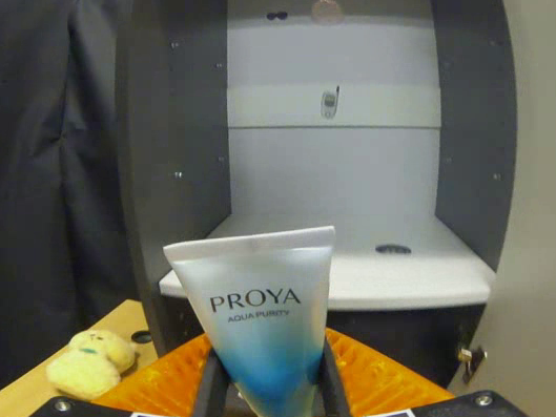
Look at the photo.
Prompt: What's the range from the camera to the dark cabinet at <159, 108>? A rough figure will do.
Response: 31 centimeters

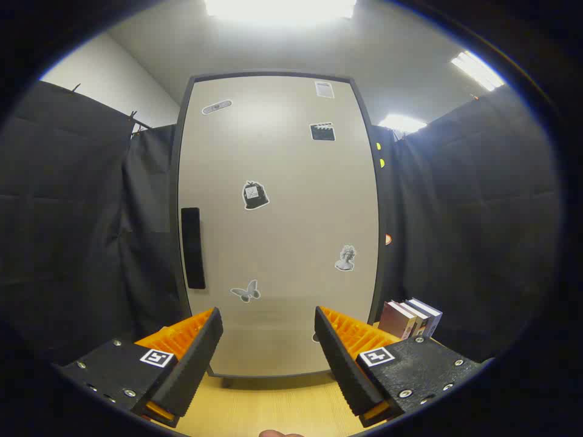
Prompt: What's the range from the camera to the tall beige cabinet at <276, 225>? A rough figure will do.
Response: 30 centimeters

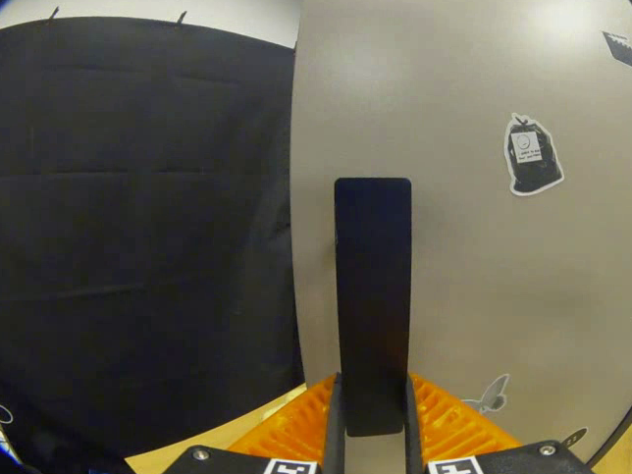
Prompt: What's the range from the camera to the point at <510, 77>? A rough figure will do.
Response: 13 centimeters

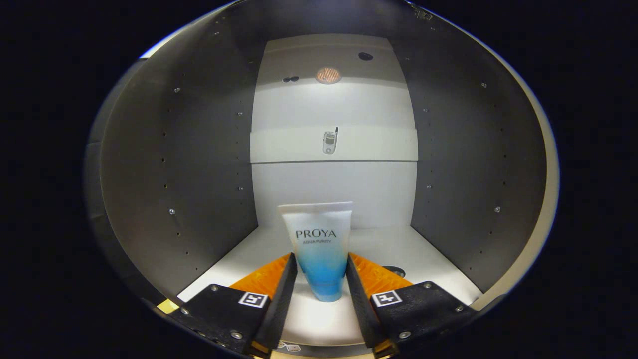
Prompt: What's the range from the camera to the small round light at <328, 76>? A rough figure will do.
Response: 28 centimeters

